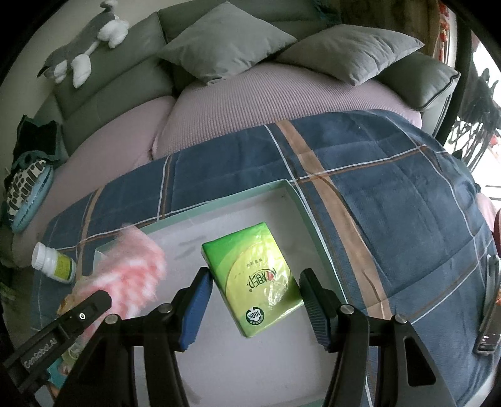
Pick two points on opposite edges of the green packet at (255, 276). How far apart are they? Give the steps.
True span ≈ 4.4 cm
Edges: (222, 293), (285, 261)
Span in the image = √((285 − 222)² + (293 − 261)²) = 71 px
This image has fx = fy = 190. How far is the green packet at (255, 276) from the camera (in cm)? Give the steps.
Distance from the camera = focal length × true span ÷ span in the image = 190 × 4.4 ÷ 71 = 11.8 cm
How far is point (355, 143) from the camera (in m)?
0.265
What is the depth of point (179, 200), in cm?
27.2
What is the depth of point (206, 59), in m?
0.471
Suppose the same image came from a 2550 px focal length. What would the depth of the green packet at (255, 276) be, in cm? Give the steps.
Distance from the camera = focal length × true span ÷ span in the image = 2550 × 4.4 ÷ 71 = 158.0 cm
